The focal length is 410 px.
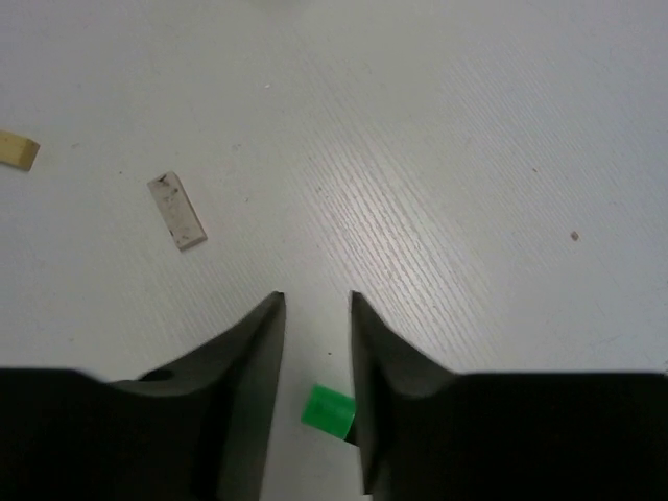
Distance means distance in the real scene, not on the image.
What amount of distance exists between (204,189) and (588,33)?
0.32 metres

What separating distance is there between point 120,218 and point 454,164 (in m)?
0.25

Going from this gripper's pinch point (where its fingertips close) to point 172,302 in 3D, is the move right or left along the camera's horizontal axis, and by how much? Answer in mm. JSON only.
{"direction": "left", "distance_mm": 109}

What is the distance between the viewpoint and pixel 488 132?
0.30 m

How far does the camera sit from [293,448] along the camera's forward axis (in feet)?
0.91

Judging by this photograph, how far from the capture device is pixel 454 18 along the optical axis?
31.7 centimetres

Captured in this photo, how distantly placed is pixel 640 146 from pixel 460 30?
16.1 cm

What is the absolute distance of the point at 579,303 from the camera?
287mm

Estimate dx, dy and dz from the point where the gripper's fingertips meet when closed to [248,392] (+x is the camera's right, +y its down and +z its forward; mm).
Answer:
(-11, 11, -66)

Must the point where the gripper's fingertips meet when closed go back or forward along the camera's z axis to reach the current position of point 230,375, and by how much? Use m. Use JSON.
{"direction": "back", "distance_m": 0.075}

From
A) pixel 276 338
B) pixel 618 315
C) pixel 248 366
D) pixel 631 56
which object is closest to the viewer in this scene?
pixel 248 366

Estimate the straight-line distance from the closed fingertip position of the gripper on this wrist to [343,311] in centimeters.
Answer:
14.2

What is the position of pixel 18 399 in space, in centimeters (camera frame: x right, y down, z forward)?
(-2.5, 1.1, 3.2)

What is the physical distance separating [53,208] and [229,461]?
1.019ft

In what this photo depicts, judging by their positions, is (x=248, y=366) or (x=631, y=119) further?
(x=631, y=119)

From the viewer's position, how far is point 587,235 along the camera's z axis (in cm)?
29.3

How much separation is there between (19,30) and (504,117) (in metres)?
0.39

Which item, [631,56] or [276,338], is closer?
[276,338]

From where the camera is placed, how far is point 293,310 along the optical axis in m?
0.29

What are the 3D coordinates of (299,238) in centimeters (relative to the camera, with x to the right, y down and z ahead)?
(-2.6, -1.3, 29.6)

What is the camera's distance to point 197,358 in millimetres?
86

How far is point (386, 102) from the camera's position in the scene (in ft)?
1.01

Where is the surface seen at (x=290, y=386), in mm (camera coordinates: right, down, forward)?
(-30, 90, 283)

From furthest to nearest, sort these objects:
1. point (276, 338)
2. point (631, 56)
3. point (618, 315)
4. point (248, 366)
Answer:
point (631, 56)
point (618, 315)
point (276, 338)
point (248, 366)

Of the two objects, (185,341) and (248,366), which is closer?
(248,366)

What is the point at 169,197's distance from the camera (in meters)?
0.30

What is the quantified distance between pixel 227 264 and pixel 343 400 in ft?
0.41
